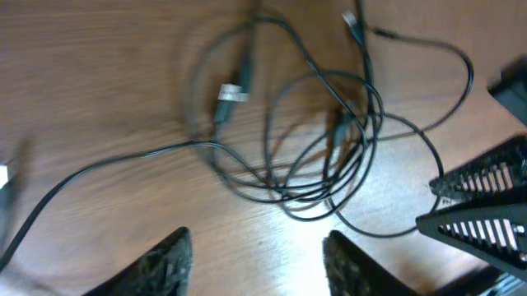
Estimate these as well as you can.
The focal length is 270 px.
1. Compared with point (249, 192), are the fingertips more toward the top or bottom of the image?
The fingertips are nearer the bottom of the image than point (249, 192).
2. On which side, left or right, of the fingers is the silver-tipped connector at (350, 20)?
That's right.
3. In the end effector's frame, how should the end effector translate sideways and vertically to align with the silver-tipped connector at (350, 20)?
Move the gripper 8.1 centimeters right and 7.1 centimeters up.
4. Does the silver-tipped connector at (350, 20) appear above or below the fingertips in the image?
In the image, the silver-tipped connector at (350, 20) is above the fingertips.
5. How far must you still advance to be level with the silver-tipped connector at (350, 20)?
20.5 centimeters from the fingertips.
